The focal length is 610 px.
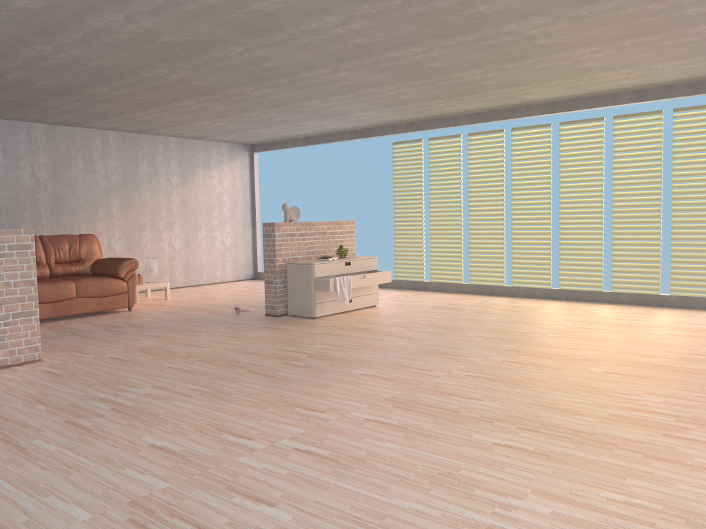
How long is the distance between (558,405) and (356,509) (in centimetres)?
165

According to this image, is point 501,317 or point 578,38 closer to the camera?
point 578,38

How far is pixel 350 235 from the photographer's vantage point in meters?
7.77

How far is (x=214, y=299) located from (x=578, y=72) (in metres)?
5.42

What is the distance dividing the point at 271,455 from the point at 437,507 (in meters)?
0.87

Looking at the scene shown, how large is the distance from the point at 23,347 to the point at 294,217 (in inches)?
126

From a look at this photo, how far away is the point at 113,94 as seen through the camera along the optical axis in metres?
6.55

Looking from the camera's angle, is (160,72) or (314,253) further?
(314,253)

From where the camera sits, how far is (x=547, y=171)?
7742 millimetres

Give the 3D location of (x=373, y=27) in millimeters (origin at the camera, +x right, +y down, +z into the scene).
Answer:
(149, -1735, 4466)

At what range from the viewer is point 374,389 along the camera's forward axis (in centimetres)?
385

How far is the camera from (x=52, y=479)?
8.48 feet

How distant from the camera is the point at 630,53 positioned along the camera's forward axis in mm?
5354

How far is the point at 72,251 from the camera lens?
767 centimetres

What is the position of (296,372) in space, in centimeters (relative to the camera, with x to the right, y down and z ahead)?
(-40, 76, 433)

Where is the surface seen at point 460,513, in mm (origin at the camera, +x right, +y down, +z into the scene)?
(391, 902, 2213)

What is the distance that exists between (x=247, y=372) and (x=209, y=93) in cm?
357

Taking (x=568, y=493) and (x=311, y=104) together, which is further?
(x=311, y=104)

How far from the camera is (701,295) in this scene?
6.74m

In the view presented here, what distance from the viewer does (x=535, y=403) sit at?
3.49 meters

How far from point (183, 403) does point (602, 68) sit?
4.90 metres

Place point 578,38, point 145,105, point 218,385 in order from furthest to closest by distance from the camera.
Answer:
point 145,105 → point 578,38 → point 218,385

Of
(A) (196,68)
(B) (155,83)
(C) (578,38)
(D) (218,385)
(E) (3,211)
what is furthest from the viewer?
(E) (3,211)
